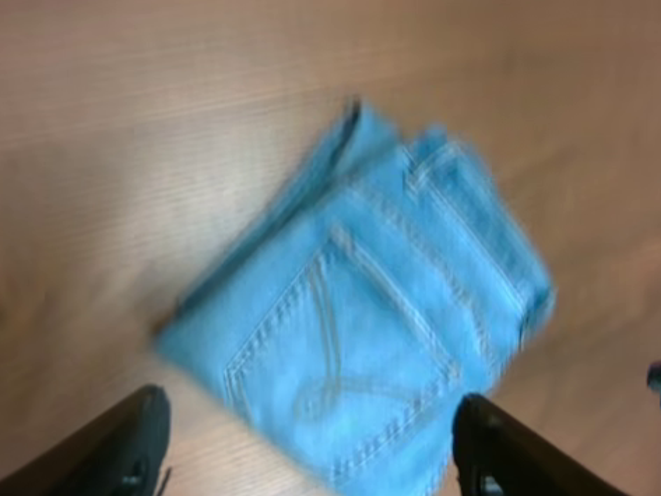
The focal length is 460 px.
Measured in 3D, the distance from point (635, 396) to point (192, 90) is 52.6 cm.
Along the camera's viewing axis, point (97, 278) is 28.8 cm out.
The distance separating point (21, 211) and point (354, 225) is roughly 20.9 cm.
